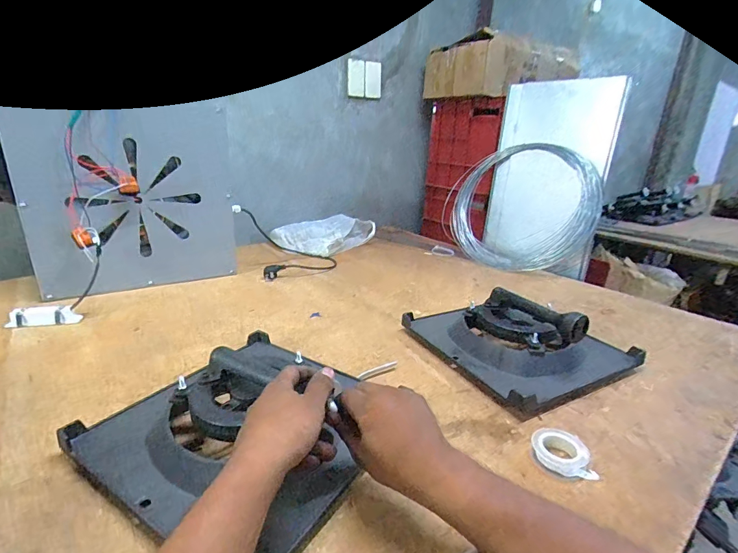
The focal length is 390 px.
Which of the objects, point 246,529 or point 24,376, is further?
point 24,376

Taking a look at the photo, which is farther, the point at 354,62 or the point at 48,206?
the point at 354,62

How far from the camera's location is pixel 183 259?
0.95 metres

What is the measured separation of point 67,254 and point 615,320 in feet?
3.83

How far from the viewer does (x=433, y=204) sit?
1628mm

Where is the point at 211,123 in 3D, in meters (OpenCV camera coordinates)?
(-0.361, -0.352, 0.892)

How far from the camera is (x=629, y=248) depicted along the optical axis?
1.94 meters

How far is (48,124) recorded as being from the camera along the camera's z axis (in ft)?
2.33

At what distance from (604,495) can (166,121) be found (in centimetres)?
99.0

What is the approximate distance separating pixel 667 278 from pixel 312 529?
6.839ft

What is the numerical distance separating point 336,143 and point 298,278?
63.9cm

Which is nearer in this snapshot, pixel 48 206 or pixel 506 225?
pixel 48 206

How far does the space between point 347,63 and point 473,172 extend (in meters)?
0.58

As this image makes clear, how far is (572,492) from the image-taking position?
423 mm

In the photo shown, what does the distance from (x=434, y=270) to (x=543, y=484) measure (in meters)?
0.74

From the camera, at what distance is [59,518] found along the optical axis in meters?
0.37

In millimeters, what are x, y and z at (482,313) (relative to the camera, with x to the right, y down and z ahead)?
(204, 67, 701)

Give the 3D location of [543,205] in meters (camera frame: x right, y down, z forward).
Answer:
(0.545, -0.222, 1.217)

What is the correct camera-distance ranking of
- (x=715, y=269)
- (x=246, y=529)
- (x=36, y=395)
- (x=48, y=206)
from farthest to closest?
(x=715, y=269)
(x=48, y=206)
(x=36, y=395)
(x=246, y=529)

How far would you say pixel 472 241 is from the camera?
1.29m

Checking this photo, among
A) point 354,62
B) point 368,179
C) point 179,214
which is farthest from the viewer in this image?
point 368,179

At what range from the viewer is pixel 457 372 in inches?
24.73

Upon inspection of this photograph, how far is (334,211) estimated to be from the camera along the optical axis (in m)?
1.53
